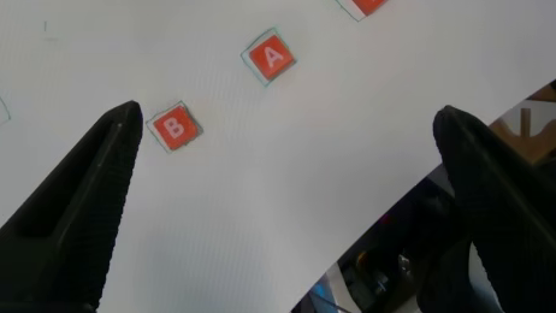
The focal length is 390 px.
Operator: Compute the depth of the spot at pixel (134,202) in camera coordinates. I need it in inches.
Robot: 13.9 in
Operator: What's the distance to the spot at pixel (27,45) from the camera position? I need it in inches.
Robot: 13.3 in
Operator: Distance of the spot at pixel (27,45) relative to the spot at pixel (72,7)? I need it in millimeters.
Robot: 54 mm
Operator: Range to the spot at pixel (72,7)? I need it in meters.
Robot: 0.344 m
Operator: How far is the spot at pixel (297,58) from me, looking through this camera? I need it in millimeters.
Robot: 372 mm
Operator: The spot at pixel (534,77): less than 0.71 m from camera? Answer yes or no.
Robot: yes
